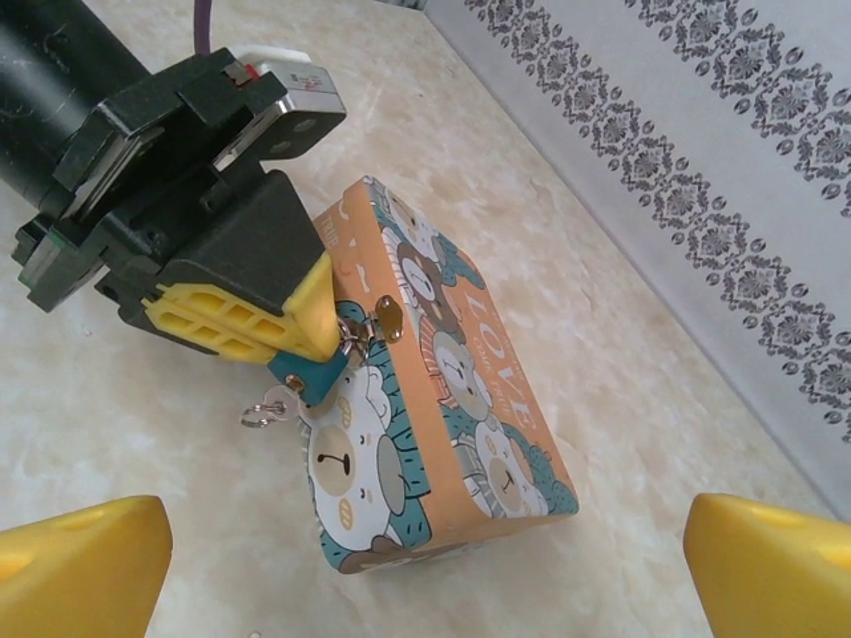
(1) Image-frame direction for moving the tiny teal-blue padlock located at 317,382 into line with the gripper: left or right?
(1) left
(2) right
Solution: 2
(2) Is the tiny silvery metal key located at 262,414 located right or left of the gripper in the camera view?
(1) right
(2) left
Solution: 2
